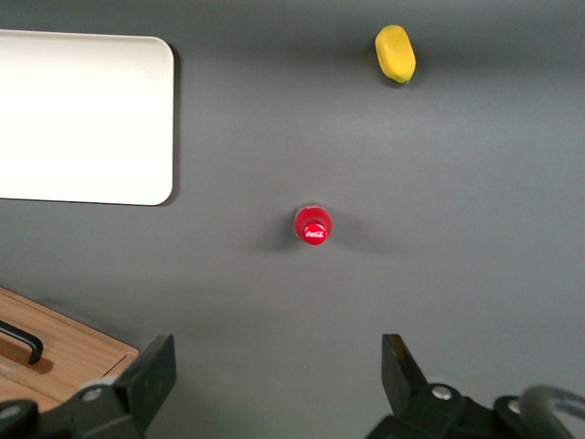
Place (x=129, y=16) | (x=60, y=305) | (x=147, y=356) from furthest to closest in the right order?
(x=60, y=305) → (x=129, y=16) → (x=147, y=356)

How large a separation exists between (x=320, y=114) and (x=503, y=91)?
30.2 cm

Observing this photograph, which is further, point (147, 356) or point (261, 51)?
point (261, 51)

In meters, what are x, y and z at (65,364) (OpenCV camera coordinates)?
(-0.357, 0.223, 0.538)

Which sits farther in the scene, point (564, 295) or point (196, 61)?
point (564, 295)

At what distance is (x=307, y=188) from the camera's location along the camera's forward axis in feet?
1.927

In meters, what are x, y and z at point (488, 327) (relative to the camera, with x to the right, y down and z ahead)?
(0.337, 0.189, 0.613)

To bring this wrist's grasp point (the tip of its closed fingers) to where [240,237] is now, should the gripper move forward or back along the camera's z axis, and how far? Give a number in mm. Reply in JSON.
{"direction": "forward", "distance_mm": 441}

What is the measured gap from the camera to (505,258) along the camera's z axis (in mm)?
601

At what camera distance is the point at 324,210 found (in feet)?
1.812

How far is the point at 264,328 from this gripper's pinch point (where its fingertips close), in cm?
47.9

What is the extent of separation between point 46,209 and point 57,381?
27.6cm

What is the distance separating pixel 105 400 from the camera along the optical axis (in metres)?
0.099

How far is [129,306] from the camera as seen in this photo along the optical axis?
607 millimetres

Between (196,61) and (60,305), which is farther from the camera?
(60,305)

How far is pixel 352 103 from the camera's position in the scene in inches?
22.57

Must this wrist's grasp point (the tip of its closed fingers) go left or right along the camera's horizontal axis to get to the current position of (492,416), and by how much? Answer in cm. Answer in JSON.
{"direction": "right", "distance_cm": 6.0}

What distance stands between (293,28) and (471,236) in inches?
17.79

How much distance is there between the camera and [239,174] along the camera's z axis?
0.585 meters

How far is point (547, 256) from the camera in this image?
60.1cm

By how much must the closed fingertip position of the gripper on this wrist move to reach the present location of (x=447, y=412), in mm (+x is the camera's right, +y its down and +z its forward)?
(47, -6, -69)

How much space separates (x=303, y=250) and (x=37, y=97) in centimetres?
50.3

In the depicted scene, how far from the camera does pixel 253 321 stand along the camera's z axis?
61.1 cm

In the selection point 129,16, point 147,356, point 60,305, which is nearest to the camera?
point 147,356

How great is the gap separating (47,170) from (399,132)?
589 millimetres

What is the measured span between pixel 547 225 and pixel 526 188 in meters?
0.073

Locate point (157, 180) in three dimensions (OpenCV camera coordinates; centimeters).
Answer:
(-23.0, -6.5, 58.3)
